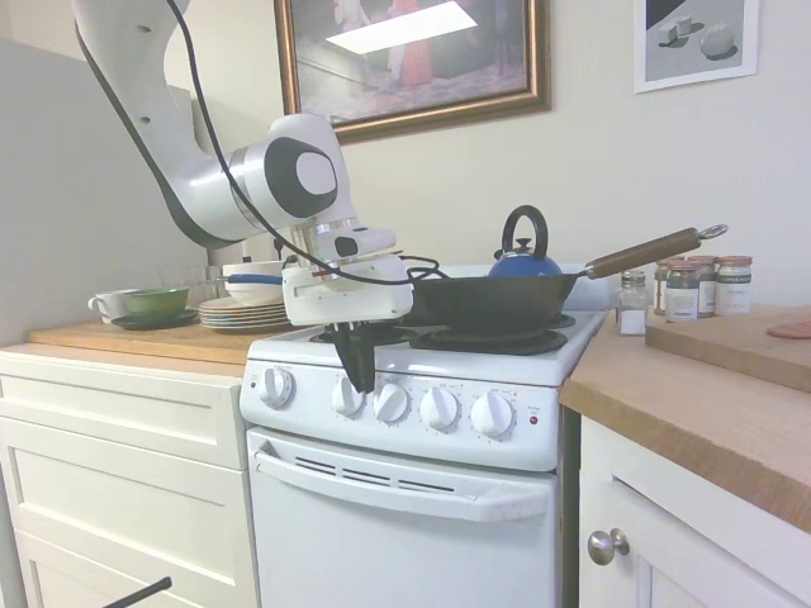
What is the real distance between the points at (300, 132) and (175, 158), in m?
0.136
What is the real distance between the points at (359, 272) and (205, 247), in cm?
17.6
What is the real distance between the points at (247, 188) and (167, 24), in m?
0.152
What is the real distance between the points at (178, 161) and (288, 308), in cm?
23.9
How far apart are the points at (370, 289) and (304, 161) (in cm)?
16.3
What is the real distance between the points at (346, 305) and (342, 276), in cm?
3.7
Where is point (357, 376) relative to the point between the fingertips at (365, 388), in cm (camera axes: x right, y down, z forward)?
-0.9, -1.7, -1.3
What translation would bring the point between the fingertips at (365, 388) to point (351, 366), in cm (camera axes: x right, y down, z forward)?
-1.7, -3.0, -1.1
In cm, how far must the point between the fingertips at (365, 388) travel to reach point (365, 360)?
4.3
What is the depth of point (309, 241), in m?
0.599
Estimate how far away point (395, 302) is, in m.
0.576
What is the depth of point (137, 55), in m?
0.450
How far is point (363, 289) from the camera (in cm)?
60.1
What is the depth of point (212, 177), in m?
0.525
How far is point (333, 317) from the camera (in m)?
0.643
